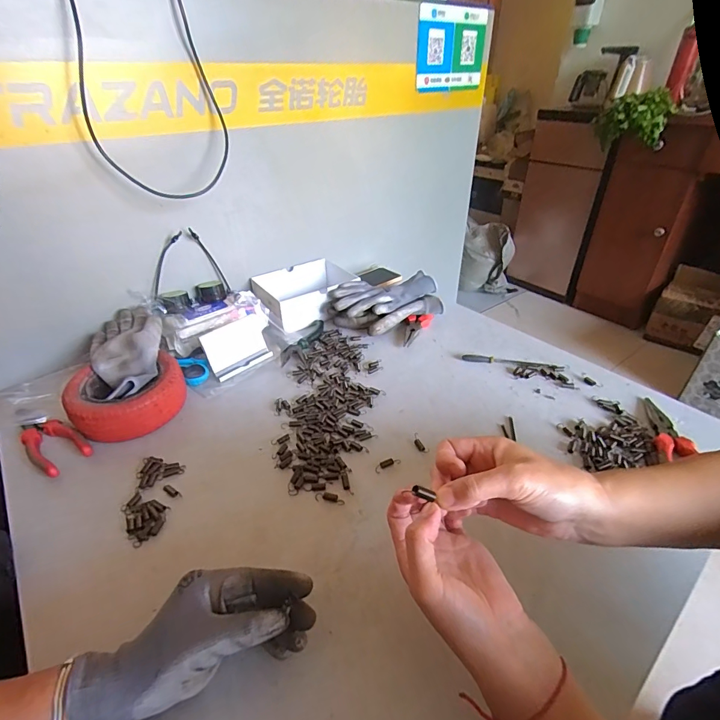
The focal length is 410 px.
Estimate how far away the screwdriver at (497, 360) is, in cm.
69.7
